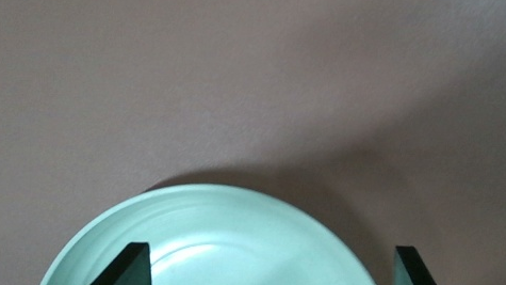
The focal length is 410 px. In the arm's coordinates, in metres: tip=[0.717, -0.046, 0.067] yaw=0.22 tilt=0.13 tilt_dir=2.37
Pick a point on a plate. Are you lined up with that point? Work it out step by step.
Plate: at (257, 284)
Spot straight below the gripper: (287, 232)
Gap right in the picture ≈ -0.018 m
Gap up in the picture ≈ -0.031 m
Picture right, in the arm's axes = (cos(yaw), sin(yaw)) = (cos(0.22), sin(0.22)) = (0.976, 0.218)
Picture up, in the arm's axes = (-sin(yaw), cos(yaw)) = (-0.218, 0.976)
Move = gap right × picture right + gap up × picture up = -0.018 × (0.976, 0.218) + (-0.031) × (-0.218, 0.976) = (-0.011, -0.034) m
Goal = tip + move = (0.717, -0.046) + (-0.011, -0.034) = (0.706, -0.080) m
Length of the move = √((-0.011)² + (-0.034)²) = 0.036 m
Lined up (within 0.02 m)? 0.036 ≥ 0.02, so no
